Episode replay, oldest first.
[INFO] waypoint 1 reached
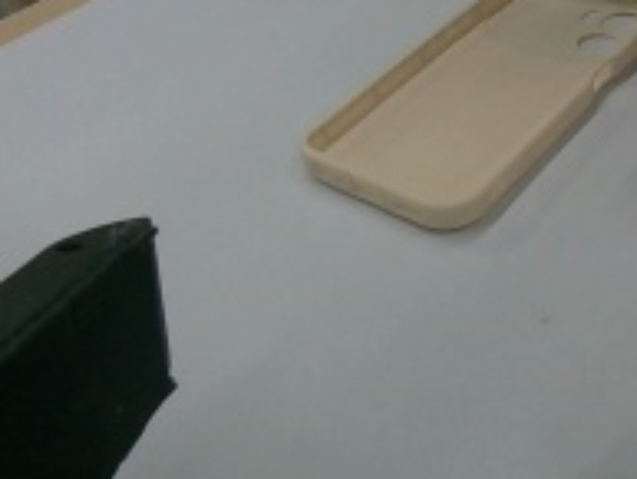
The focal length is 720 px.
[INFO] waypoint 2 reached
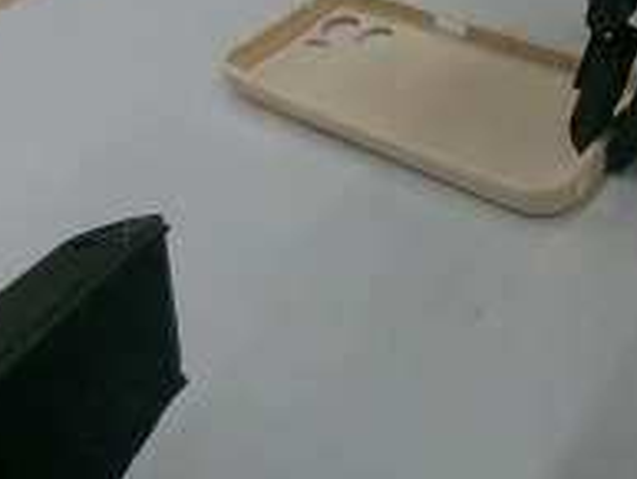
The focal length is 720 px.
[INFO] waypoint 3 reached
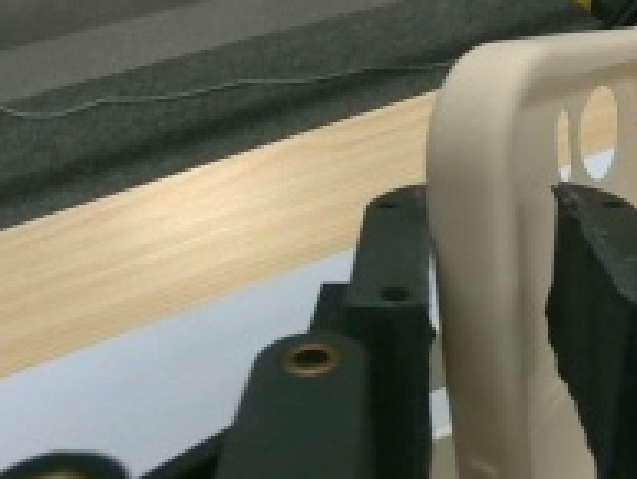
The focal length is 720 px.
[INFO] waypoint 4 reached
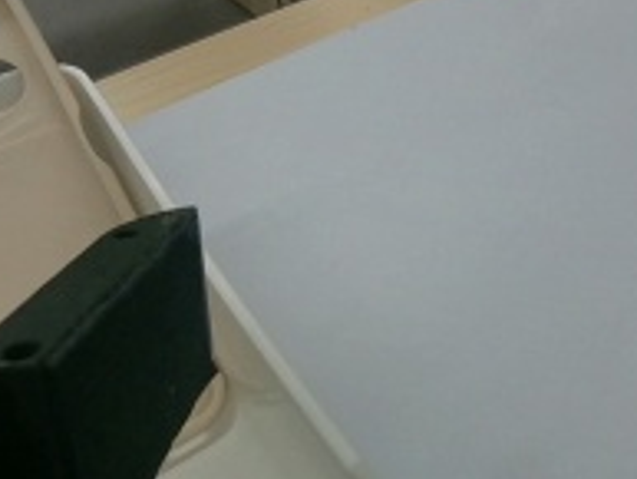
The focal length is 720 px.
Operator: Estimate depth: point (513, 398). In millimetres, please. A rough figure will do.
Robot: 235mm
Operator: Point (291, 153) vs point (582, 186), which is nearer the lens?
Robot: point (582, 186)
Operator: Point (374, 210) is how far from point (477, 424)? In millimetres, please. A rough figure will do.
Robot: 115mm
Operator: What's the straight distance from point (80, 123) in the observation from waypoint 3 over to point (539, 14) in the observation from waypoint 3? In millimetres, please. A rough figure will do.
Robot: 1009mm
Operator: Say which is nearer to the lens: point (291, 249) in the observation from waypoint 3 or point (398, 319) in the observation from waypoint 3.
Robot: point (398, 319) in the observation from waypoint 3
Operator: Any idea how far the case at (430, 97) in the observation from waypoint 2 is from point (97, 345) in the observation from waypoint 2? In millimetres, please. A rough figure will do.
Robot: 226mm
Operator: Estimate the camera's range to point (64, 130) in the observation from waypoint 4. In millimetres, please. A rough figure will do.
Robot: 248mm
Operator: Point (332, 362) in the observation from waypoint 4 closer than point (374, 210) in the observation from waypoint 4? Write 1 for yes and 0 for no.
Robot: 1
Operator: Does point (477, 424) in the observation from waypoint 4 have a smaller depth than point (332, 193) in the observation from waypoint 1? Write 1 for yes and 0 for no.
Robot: 1
